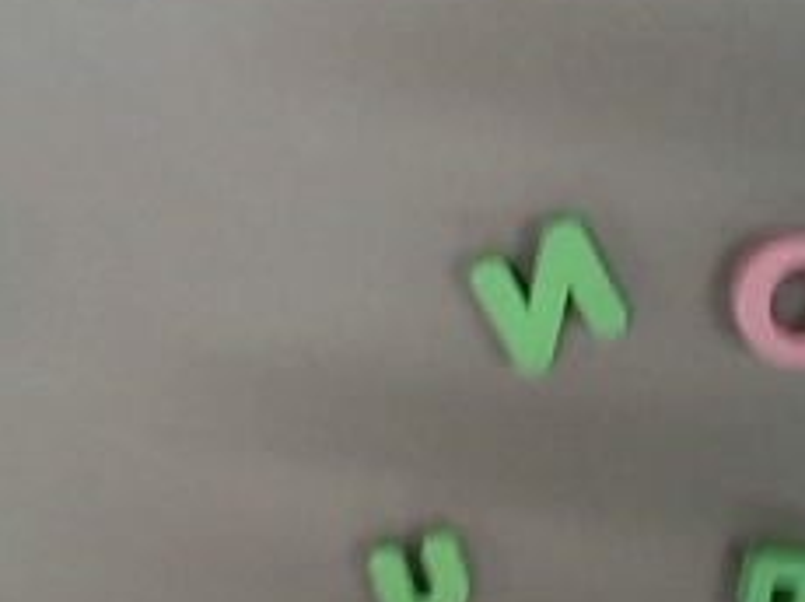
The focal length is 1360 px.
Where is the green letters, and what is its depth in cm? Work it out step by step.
Pixel: (544, 299)
Opposite edges: (492, 327), (607, 266)
Size in pixels = sqrt((607 - 492)**2 + (327 - 266)**2) = 130 px
Actual size ~ 3.2 cm
Depth = focal length * actual size / size in pixels = 1360 * 3.2 / 130 = 33.5 cm
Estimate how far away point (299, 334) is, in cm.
34.6
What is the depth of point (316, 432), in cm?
35.3
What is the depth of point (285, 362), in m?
0.348
